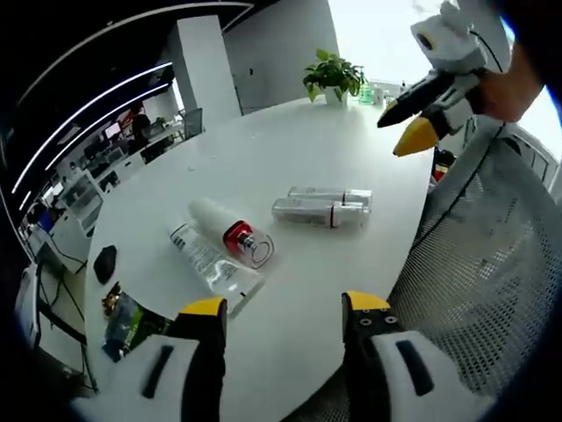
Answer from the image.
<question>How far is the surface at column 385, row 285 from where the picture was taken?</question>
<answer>16.6 cm</answer>
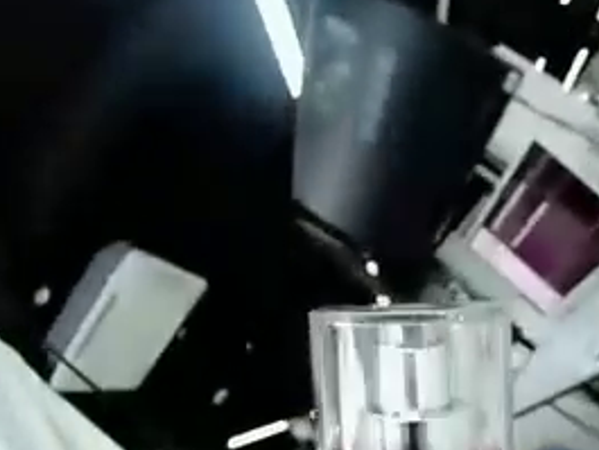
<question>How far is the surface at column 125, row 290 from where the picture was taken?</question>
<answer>269.1 cm</answer>
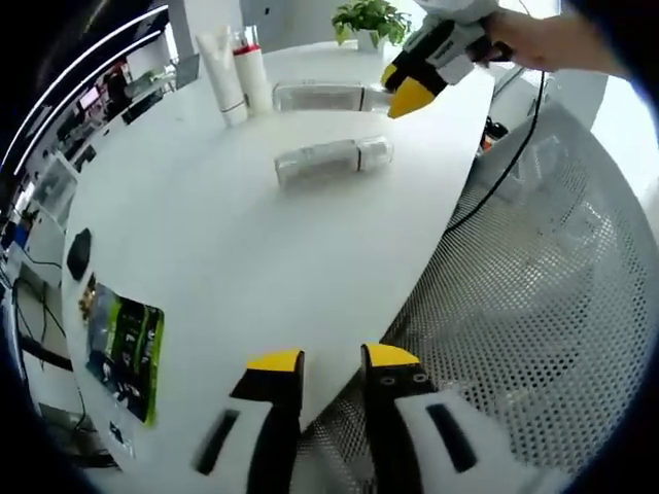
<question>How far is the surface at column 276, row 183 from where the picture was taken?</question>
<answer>21.7 cm</answer>
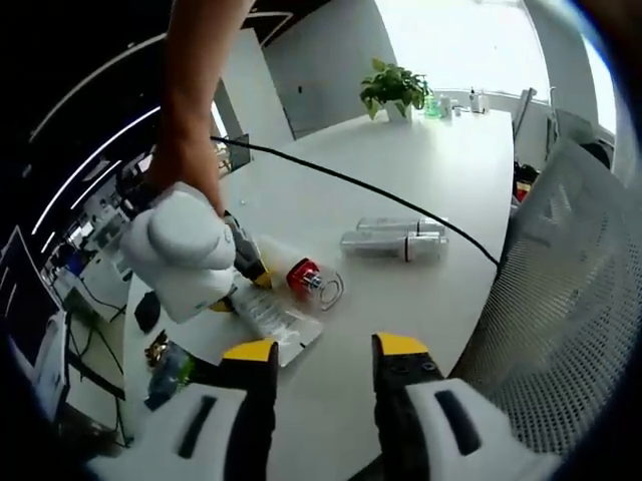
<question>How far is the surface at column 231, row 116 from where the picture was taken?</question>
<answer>239.1 cm</answer>
